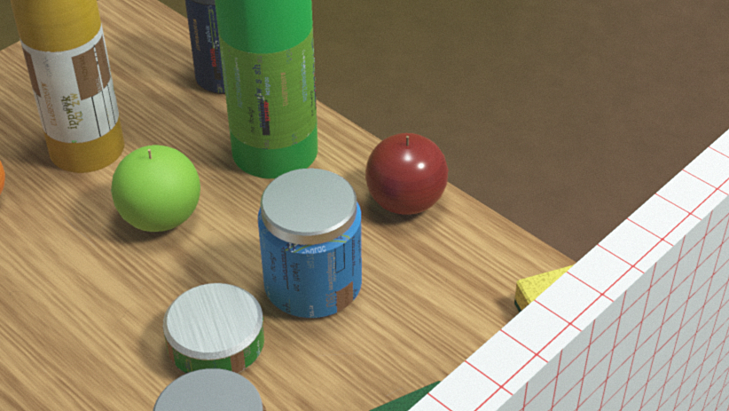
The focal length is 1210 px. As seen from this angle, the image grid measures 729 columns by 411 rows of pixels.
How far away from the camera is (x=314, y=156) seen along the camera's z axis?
4.003 ft

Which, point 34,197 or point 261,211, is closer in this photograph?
point 261,211

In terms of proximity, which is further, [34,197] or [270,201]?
[34,197]

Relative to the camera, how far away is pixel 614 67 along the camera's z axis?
2.83 m

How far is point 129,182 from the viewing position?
3.620ft

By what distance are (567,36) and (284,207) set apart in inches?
79.48

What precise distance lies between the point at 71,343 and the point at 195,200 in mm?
175

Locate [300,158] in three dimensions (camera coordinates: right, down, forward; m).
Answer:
(-0.064, -0.047, 1.198)

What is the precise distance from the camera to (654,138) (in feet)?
8.68

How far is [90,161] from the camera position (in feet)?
3.95

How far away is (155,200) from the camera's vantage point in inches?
43.33

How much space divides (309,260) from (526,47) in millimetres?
1968

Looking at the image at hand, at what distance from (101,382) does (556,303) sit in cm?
68.5

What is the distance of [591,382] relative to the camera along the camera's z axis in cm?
44.2

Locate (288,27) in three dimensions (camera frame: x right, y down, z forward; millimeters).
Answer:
(-68, -160, 1084)

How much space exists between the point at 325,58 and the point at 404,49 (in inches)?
7.50

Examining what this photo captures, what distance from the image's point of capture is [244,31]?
108.2 centimetres

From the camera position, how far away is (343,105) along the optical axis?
2737mm

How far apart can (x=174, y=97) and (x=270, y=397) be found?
1.367 ft

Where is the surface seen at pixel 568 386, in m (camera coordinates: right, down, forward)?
(0.072, 0.064, 0.425)
